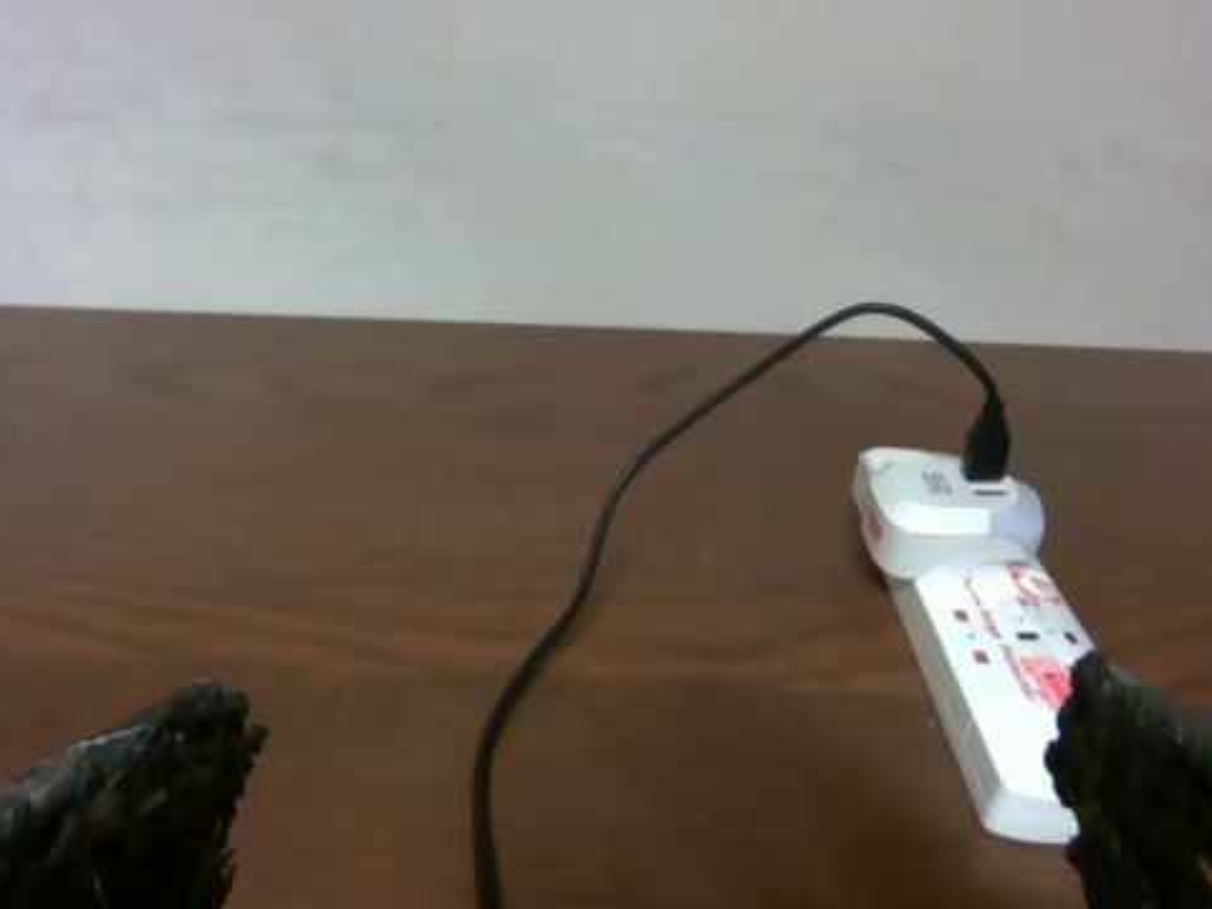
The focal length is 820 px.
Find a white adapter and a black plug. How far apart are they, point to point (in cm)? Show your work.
White adapter: at (953, 531), depth: about 32.9 cm
Black plug: at (986, 450), depth: about 33.6 cm
Offset across the image: about 3.6 cm
Depth offset = 33.6 - 32.9 = 0.7 cm
Straight-line distance = sqrt(offset across the image^2 + depth offset^2) = sqrt(3.6^2 + 0.7^2) = 3.7 cm
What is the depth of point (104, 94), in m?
0.545
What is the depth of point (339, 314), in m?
0.621
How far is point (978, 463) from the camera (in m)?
0.339
